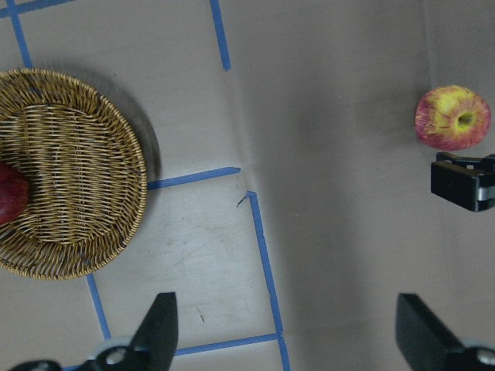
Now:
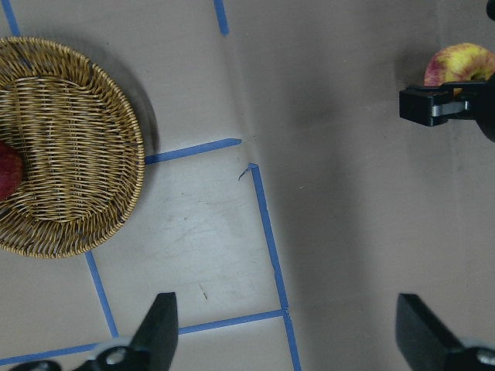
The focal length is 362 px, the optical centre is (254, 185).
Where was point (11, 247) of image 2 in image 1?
[15, 268]
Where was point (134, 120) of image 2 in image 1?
[138, 150]
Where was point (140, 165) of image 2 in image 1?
[142, 192]
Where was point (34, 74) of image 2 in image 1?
[43, 102]
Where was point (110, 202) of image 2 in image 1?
[112, 225]
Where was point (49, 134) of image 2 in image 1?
[55, 159]
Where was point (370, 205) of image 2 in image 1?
[363, 234]
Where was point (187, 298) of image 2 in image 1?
[185, 320]
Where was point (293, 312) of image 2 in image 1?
[288, 336]
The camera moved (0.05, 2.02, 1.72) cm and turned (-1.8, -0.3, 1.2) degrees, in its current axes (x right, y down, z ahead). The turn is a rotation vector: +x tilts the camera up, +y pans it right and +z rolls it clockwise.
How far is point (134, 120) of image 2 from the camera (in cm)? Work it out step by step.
Same point in image 1: (138, 150)
Lens distortion: small
With the camera's turn undone = (138, 150) rotated by (1.8, 0.3, -1.2) degrees = (139, 141)
Shift in y = 141 - 120 = 21 px
Pixels from centre = 141 - 185 = -44 px
Depth = (focal length · move down - pixels from centre · move ahead) / shift = (362 · 2.02 - (-44) · 1.72) / 21 = (731.24 - (-75.68)) / 21 = 806.92 / 21 = 38.4 cm
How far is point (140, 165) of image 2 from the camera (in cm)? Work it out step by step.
Same point in image 1: (142, 192)
Lens distortion: small
With the camera's turn undone = (142, 192) rotated by (1.8, 0.3, -1.2) degrees = (144, 183)
Shift in y = 183 - 165 = 18 px
Pixels from centre = 183 - 185 = -2 px
Depth = (focal length · move down - pixels from centre · move ahead) / shift = (362 · 2.02 - (-2) · 1.72) / 18 = (731.24 - (-3.44)) / 18 = 734.68 / 18 = 40.8 cm
